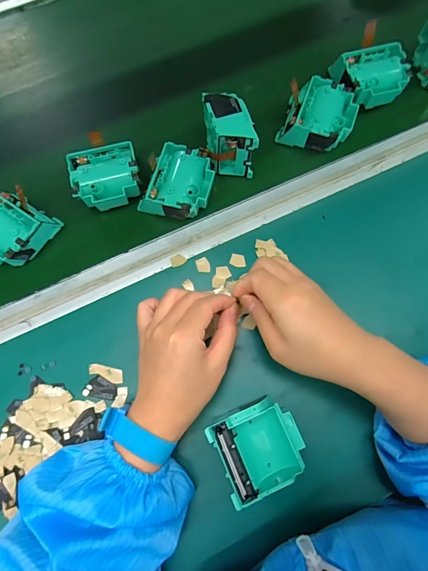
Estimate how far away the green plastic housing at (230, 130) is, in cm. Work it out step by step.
Endpoints: (226, 92), (233, 176)
True size ≈ 9.5 cm
Size in pixels = √((233 − 226)² + (176 − 92)²) = 84 px
Focal length ≈ 350 px
Depth = focal length × true size / size in pixels = 350 × 9.5 / 84 = 39.6 cm
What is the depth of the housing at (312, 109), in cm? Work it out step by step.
Endpoints: (329, 78), (303, 148)
True size ≈ 8.9 cm
Size in pixels = √((329 − 303)² + (148 − 78)²) = 75 px
Depth = focal length × true size / size in pixels = 350 × 8.9 / 75 = 41.5 cm
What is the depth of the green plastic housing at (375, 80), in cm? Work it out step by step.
Endpoints: (329, 77), (406, 54)
True size ≈ 9.8 cm
Size in pixels = √((406 − 329)² + (77 − 54)²) = 80 px
Depth = focal length × true size / size in pixels = 350 × 9.8 / 80 = 42.9 cm
